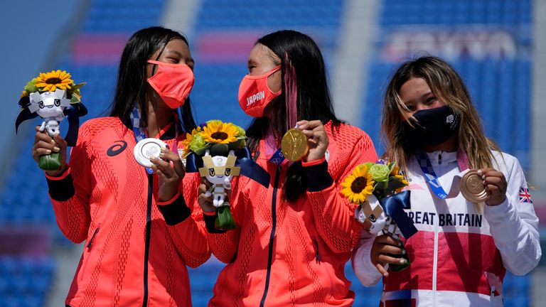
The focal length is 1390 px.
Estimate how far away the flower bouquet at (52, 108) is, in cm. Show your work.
Endpoints: (51, 70), (51, 171)
Actual size ~ 39.4 cm
Size in the image = 171 - 70 = 101 px
Depth = focal length * actual size / size in the image = 1390 * 39.4 / 101 = 542.2 cm
